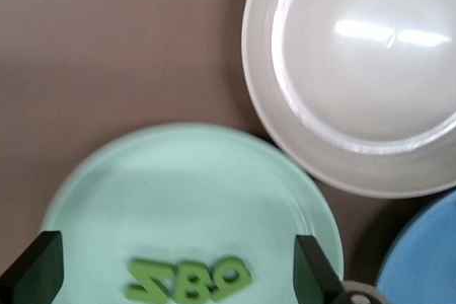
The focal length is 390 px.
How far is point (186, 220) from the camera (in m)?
0.272
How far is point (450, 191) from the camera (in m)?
0.257
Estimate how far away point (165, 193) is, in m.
0.269
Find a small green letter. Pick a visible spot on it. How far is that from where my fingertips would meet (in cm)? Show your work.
Where the fingertips would meet: at (179, 253), depth: about 16.4 cm
Small green letter: at (231, 275), depth: about 27.5 cm
Ahead = object depth - fingertip depth = 27.5 - 16.4 = 11.1 cm
Right of the fingertips: about 3.0 cm
Down from the fingertips: about 5.8 cm
Straight-line distance = sqrt(ahead^2 + right^2 + down^2) = sqrt(11.1^2 + 3.0^2 + 5.8^2) = 12.9 cm
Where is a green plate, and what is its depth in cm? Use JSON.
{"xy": [183, 199], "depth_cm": 27.0}
